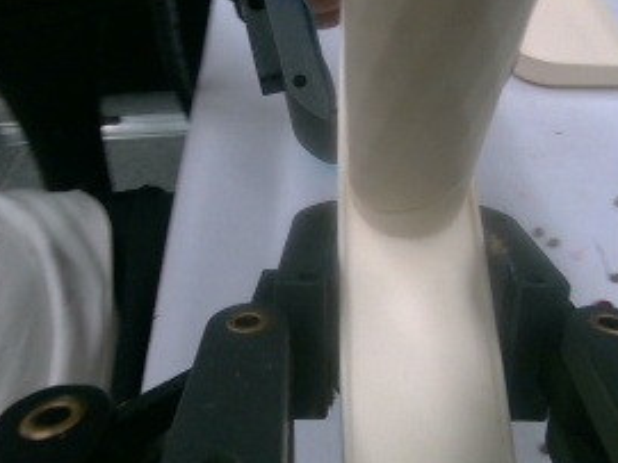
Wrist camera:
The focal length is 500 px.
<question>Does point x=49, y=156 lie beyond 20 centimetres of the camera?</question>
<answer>yes</answer>
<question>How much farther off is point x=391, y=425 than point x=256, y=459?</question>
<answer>2.2 centimetres</answer>
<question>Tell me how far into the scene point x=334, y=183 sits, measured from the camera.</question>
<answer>26.8 centimetres</answer>
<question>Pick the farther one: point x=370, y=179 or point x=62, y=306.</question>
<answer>point x=62, y=306</answer>
